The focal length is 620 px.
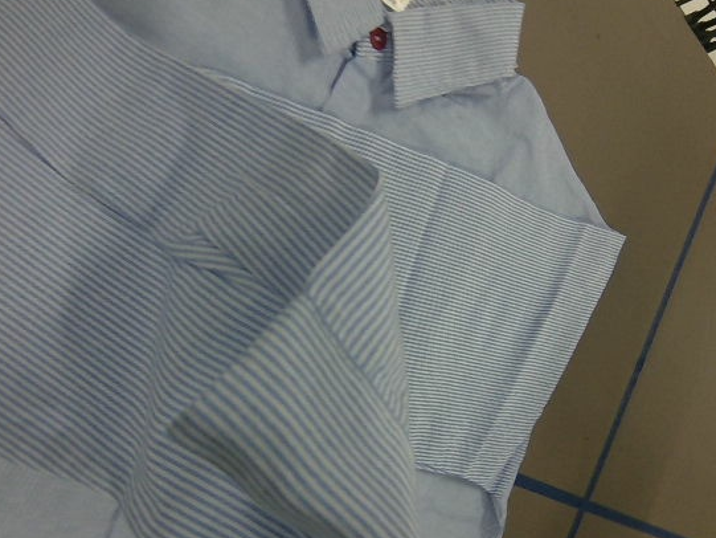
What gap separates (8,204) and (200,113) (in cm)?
8.8

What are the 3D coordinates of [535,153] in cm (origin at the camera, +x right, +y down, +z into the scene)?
(12.5, -8.2, 43.7)

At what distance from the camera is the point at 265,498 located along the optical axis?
154 mm

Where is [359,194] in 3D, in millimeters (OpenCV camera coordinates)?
(1, -30, 245)

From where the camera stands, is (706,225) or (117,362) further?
(706,225)

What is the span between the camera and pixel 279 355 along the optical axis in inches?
6.10

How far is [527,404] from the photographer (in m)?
0.446

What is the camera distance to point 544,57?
16.99 inches

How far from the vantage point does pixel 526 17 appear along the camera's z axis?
41.7 centimetres

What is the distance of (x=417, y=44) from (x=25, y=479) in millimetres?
307

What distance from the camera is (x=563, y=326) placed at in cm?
46.1

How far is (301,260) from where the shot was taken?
247 mm

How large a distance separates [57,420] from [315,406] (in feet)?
0.562

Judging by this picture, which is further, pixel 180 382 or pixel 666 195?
pixel 666 195

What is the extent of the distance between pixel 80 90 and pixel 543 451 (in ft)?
1.344

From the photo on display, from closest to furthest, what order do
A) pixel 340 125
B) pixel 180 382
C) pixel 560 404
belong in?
pixel 180 382
pixel 340 125
pixel 560 404

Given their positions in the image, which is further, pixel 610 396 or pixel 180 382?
pixel 610 396

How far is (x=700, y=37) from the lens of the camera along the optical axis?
2.034 ft

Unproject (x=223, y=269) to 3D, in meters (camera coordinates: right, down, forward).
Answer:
(-0.057, 0.000, 0.261)

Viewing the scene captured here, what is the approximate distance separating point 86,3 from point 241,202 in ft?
0.355

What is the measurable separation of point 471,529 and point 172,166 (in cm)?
33.3

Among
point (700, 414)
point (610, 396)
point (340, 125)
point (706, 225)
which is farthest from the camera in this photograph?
point (700, 414)

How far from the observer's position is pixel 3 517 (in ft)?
0.892
